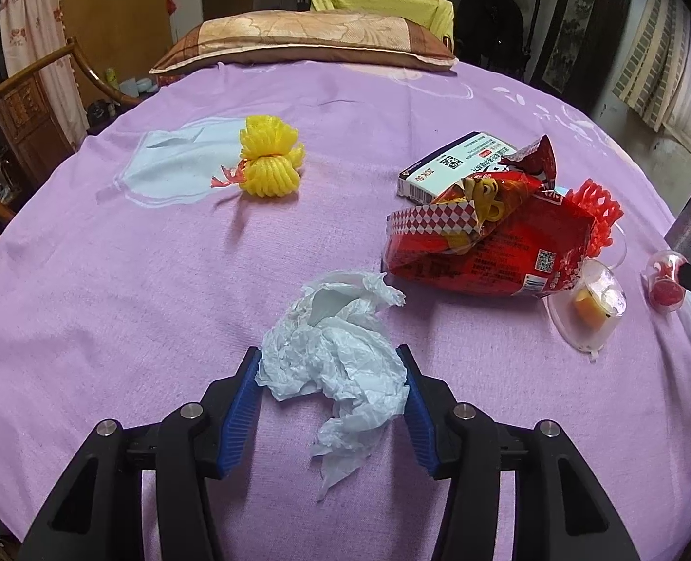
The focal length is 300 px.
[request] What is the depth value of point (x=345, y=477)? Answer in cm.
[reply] 9.7 centimeters
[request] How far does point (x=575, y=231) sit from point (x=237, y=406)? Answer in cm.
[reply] 15.5 centimeters
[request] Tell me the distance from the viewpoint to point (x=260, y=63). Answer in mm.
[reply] 430 millimeters
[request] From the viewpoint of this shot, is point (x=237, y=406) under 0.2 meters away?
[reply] yes
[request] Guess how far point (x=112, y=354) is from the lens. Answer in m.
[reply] 0.112 meters
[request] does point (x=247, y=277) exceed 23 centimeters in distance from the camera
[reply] no
